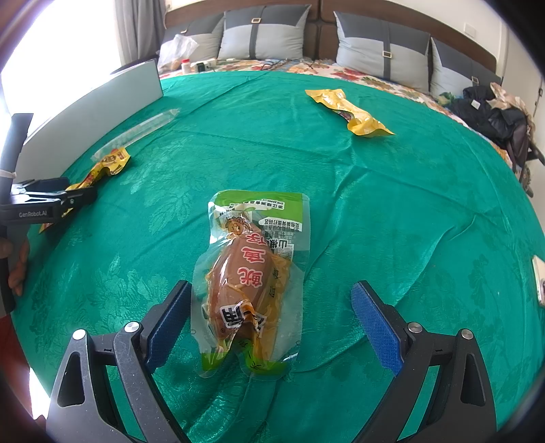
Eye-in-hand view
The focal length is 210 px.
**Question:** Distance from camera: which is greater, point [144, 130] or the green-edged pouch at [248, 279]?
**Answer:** point [144, 130]

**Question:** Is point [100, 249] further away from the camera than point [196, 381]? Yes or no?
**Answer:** yes

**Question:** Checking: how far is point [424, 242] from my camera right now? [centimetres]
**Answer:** 13.2 cm

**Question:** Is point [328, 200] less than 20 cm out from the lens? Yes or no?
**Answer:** yes

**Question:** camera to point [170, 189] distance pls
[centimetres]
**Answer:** 17.2 cm

